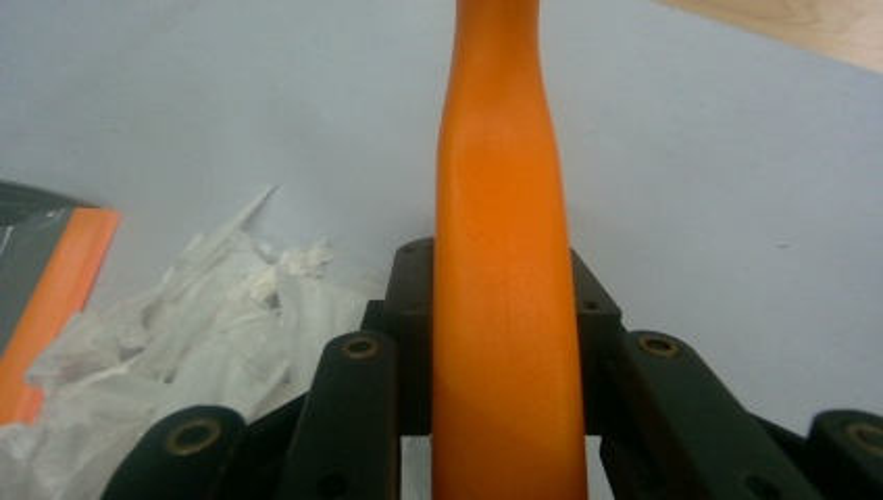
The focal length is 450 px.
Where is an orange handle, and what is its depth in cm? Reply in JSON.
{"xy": [507, 392], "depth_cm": 6.8}
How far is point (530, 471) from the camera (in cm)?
6.4
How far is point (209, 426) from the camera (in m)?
0.060
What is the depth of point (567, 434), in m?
0.066
